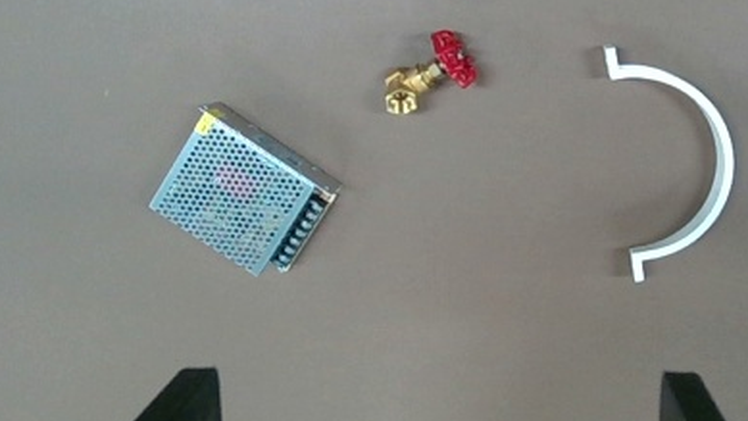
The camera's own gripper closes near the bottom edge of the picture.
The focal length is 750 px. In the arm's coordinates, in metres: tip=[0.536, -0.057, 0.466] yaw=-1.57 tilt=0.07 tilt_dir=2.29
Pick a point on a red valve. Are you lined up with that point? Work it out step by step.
Red valve: at (448, 47)
Going straight down, the gripper lands at: (505, 129)
Error right in the picture ≈ -0.042 m
Error up in the picture ≈ 0.071 m
Picture right, in the arm's axes = (cos(yaw), sin(yaw)) = (cos(-1.57), sin(-1.57)) = (0.001, -1.000)
Picture up, in the arm's axes = (-sin(yaw), cos(yaw)) = (1.000, 0.001)
Move = error right * picture right + error up * picture up = -0.042 * (0.001, -1.000) + 0.071 * (1.000, 0.001) = (0.071, 0.042) m
Target = tip + move = (0.536, -0.057) + (0.071, 0.042) = (0.607, -0.015) m
Length of the move = sqrt(0.071^2 + 0.042^2) = 0.082 m
Lined up (within 0.02 m)? 0.082 >= 0.02, so no
